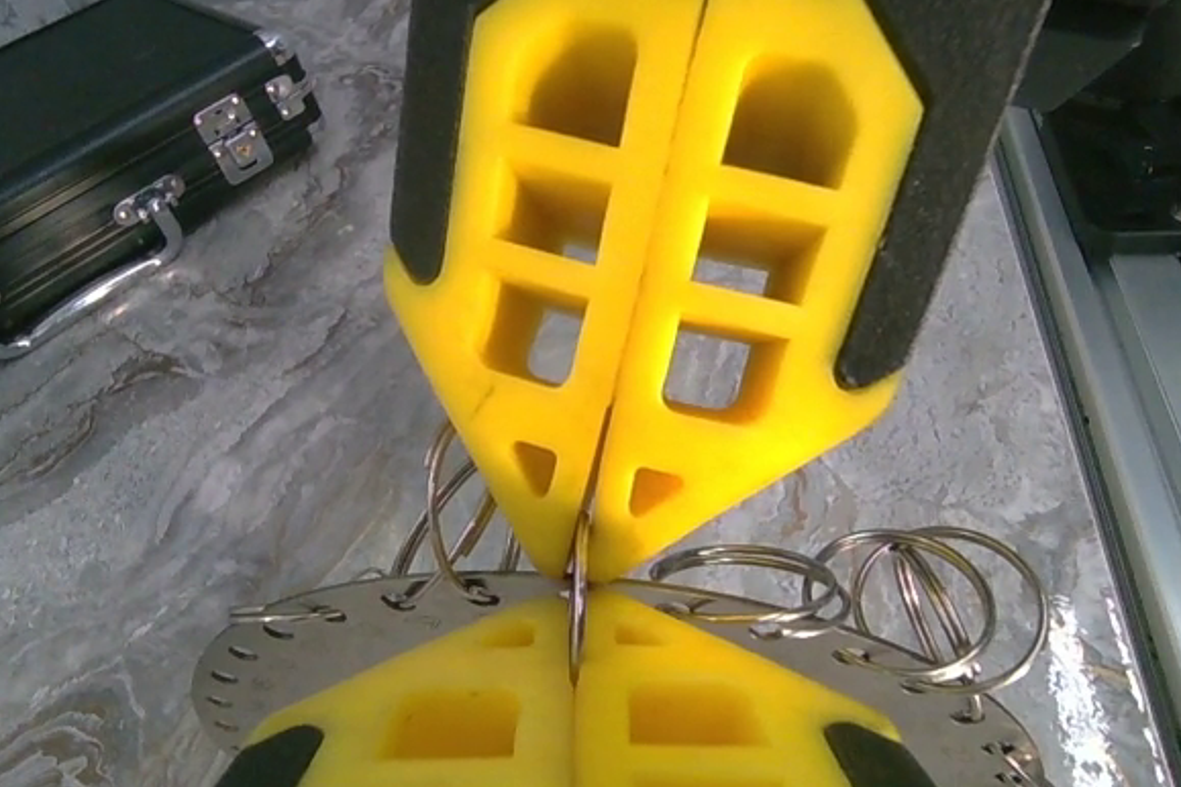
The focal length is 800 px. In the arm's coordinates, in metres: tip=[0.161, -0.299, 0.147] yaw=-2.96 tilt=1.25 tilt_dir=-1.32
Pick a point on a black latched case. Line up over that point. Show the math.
Black latched case: at (60, 164)
Where the gripper would land: (567, 644)
Offset right in the image ~ -0.244 m
Offset up in the image ~ 0.267 m
Image right, in the arm's axes = (cos(yaw), sin(yaw)) = (cos(-2.96), sin(-2.96)) = (-0.984, -0.181)
Image up, in the arm's axes = (-sin(yaw), cos(yaw)) = (0.181, -0.984)
Move = offset right * image right + offset up * image up = -0.244 * (-0.984, -0.181) + 0.267 * (0.181, -0.984) = (0.288, -0.219) m
Goal = tip + move = (0.161, -0.299) + (0.288, -0.219) = (0.449, -0.518) m
Distance to move = sqrt(0.288**2 + (-0.219)**2) = 0.362 m
Lined up to begin with (within 0.02 m)? 0.362 >= 0.02, so no
